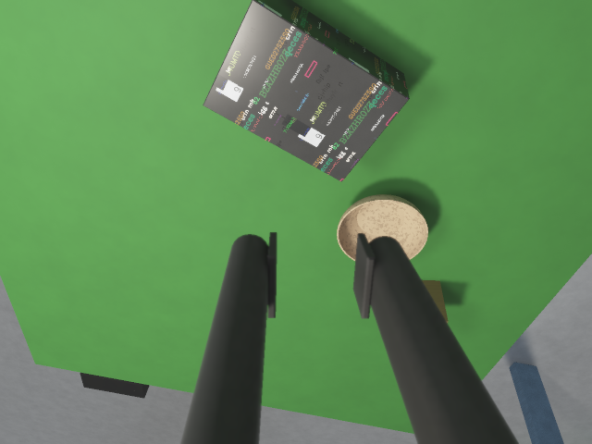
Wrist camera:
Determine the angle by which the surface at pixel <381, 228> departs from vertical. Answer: Approximately 90 degrees.
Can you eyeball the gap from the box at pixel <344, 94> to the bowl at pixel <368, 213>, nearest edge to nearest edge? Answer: Approximately 47 millimeters.
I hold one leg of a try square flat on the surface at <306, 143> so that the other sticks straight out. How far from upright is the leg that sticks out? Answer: Approximately 0 degrees.
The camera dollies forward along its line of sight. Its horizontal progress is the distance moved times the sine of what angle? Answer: Approximately 40 degrees.
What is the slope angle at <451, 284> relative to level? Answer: Approximately 0 degrees.
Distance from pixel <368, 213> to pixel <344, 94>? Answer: Approximately 179 millimeters.
